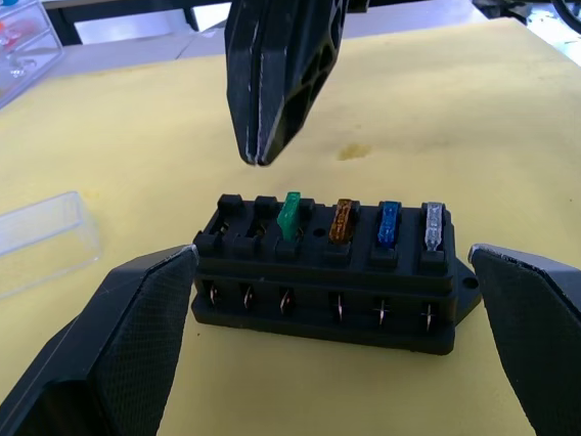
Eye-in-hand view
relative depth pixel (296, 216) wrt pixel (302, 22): 38 mm.
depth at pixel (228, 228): 154 mm.
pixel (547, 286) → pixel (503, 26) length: 421 mm.
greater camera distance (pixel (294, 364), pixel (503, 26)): Pixel (503, 26).
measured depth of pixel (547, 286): 72 mm.
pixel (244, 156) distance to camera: 114 mm.
